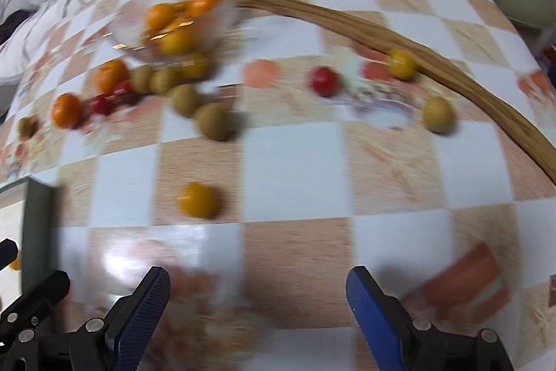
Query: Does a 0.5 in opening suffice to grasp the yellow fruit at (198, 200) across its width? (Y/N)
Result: N.
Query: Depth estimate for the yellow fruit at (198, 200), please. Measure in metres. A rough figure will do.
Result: About 0.15 m.
